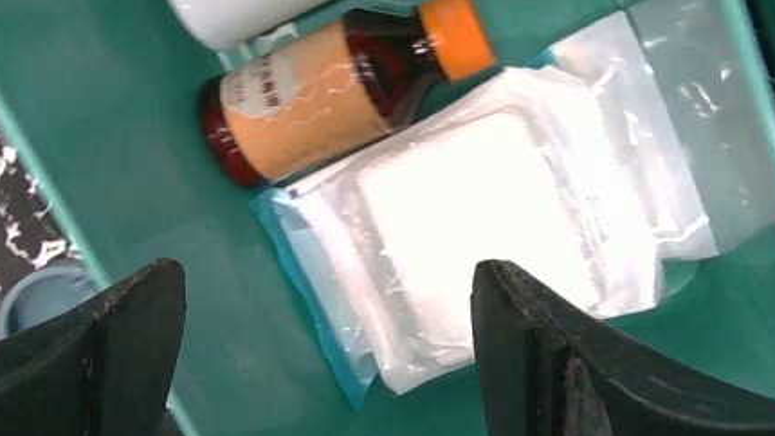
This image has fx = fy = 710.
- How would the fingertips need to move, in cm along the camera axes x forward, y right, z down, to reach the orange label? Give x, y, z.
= (8.4, -1.4, -4.5)
